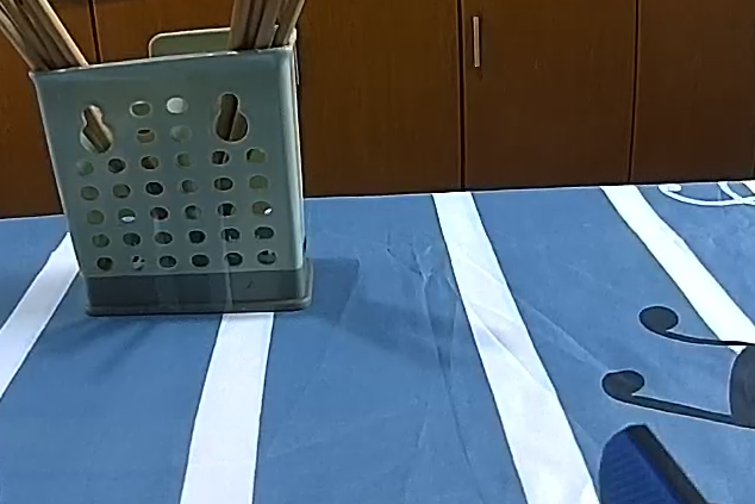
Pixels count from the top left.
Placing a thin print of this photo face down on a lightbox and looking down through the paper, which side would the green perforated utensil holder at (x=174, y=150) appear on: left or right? Right.
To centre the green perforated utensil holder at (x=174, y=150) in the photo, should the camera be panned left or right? Left.
